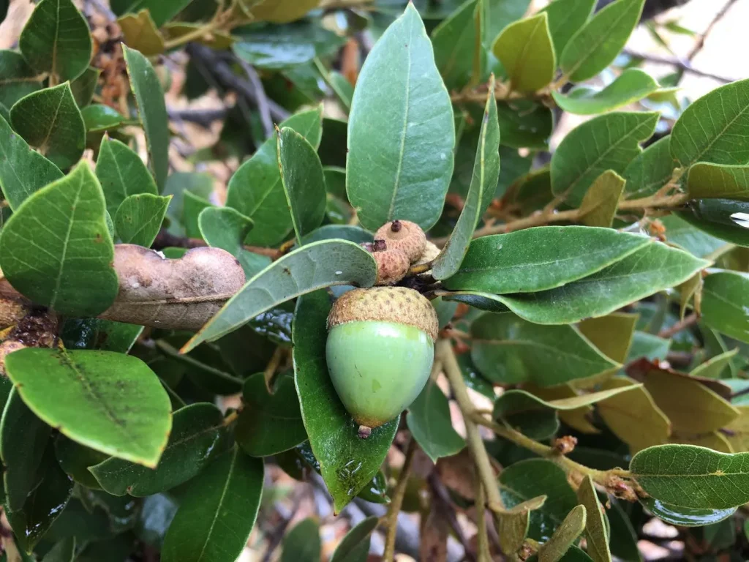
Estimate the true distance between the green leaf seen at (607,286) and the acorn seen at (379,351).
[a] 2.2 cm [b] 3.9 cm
[b] 3.9 cm
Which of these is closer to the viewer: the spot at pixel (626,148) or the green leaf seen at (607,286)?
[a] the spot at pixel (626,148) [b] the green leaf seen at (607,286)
[b] the green leaf seen at (607,286)
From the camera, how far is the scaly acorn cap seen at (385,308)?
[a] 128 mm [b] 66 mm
[a] 128 mm
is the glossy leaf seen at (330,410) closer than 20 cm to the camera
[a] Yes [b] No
[a] Yes
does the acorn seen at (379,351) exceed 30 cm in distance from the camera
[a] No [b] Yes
[a] No
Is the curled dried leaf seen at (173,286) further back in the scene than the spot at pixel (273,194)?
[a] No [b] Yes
[a] No
